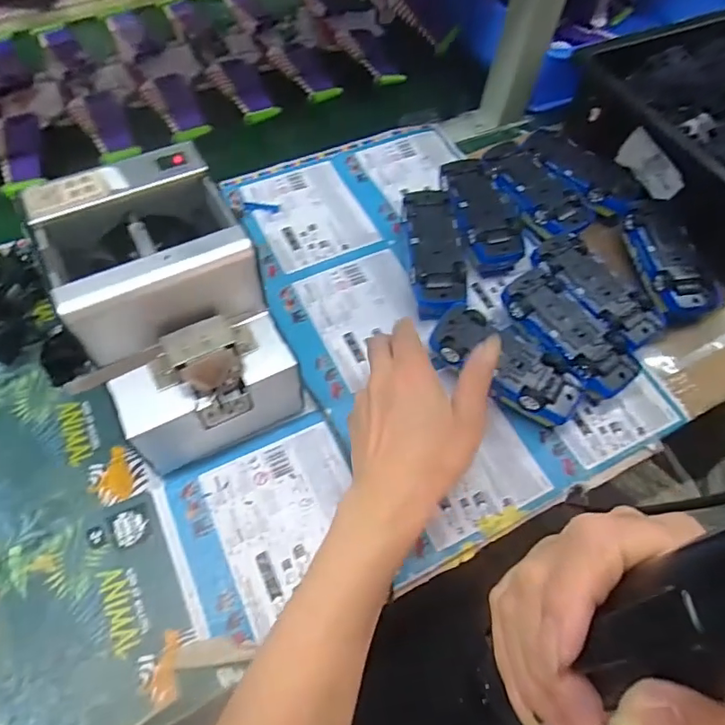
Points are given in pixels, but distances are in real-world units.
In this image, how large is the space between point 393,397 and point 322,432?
0.369 feet

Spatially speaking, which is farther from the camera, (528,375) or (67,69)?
(67,69)

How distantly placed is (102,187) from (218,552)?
27.0cm

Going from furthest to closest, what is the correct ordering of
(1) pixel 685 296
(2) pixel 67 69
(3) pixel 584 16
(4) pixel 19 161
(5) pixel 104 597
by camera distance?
(3) pixel 584 16 > (2) pixel 67 69 > (4) pixel 19 161 > (1) pixel 685 296 > (5) pixel 104 597

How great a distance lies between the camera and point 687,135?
0.523m

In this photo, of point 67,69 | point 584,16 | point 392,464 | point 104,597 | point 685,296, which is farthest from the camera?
point 584,16

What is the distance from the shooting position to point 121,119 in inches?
23.01

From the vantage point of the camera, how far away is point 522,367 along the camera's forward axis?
0.424m

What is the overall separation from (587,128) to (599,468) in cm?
41.8

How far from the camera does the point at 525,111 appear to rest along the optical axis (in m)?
0.666

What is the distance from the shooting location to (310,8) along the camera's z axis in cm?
73.2

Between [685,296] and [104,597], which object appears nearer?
[104,597]

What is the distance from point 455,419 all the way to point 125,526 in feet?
0.840

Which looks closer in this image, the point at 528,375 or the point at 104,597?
the point at 104,597

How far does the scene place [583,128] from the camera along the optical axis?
0.614 meters

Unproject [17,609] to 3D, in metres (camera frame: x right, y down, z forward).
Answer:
(-0.235, 0.169, 0.351)

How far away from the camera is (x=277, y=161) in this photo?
59.2cm

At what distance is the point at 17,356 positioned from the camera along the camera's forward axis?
0.451m

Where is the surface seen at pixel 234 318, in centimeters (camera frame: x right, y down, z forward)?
(-9.4, -3.2, 38.0)

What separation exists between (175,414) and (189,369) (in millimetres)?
34

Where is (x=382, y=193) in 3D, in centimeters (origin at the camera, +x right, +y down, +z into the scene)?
(2.3, -19.0, 57.9)

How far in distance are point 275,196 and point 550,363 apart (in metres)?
0.340

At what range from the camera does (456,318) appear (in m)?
0.439
